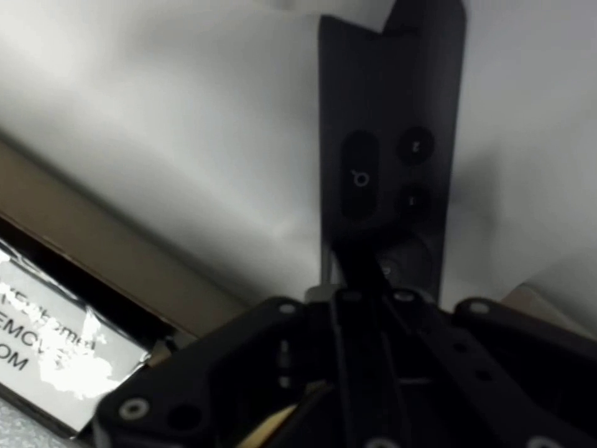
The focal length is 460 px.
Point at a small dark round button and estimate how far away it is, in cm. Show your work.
Position in the image: (415, 144)
Opposite edges: (415, 127), (415, 165)
Size in pixels = 165 − 127 = 38 px
Real size ≈ 1.3 cm
Depth = focal length × real size / size in pixels = 460 × 1.3 / 38 = 15.7 cm
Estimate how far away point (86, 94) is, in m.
0.153
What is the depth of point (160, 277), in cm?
15.7
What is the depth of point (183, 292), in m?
0.159
